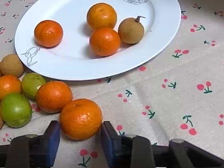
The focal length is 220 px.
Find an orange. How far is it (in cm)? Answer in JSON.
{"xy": [81, 119], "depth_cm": 14.3}
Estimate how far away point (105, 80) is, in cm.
20.3
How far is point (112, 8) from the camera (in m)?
0.23
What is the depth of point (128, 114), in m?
0.17
